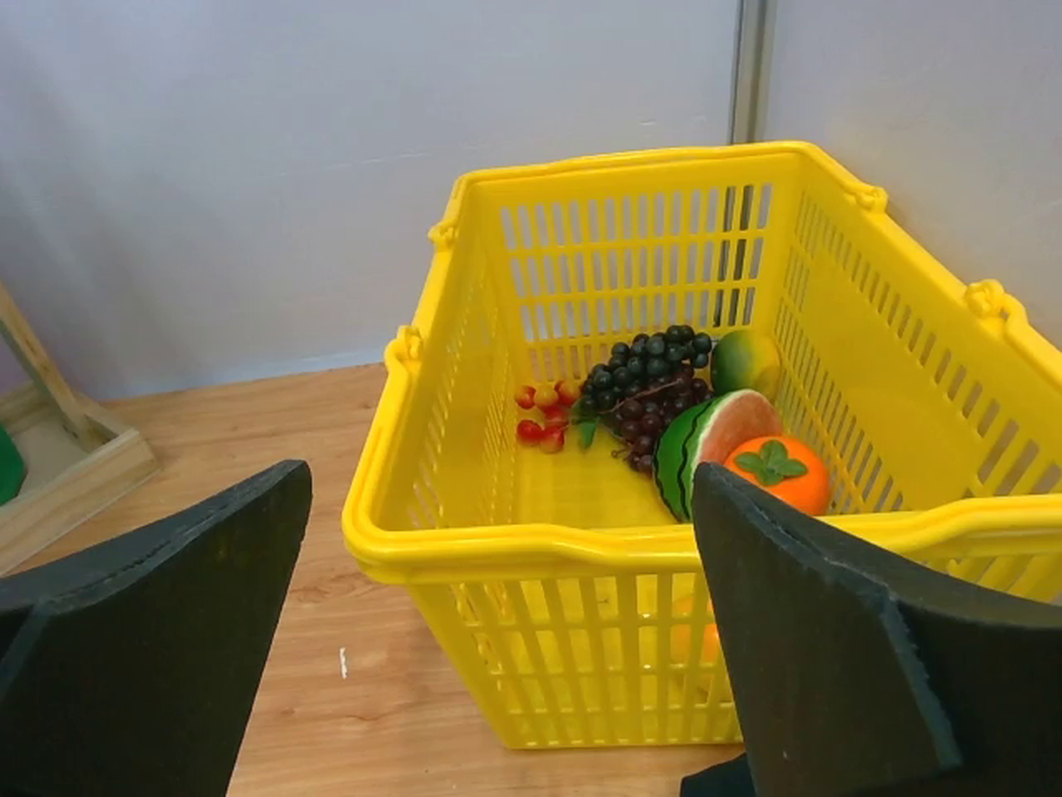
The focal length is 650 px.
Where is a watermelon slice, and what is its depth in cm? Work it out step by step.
Pixel: (709, 430)
Edge pixels: (658, 491), (761, 394)
Size in pixels = √((761 - 658)² + (491 - 394)²) = 141 px
Physical size ≈ 12.3 cm
Depth = focal length × physical size / size in pixels = 650 × 12.3 / 141 = 56.7 cm
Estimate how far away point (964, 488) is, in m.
0.340
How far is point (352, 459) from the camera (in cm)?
65.8
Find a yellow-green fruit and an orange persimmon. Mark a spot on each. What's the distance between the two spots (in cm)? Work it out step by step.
Yellow-green fruit: pixel (747, 364), depth ≈ 60.1 cm
Orange persimmon: pixel (775, 464), depth ≈ 49.5 cm
Gap in the image plane ≈ 8.3 cm
Depth gap = 60.1 - 49.5 = 10.6 cm
Distance = √(gap in the image plane² + depth gap²) = √(8.3² + 10.6²) = 13.5 cm
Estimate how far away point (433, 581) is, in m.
0.254
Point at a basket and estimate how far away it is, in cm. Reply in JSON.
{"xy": [543, 565], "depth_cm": 24.7}
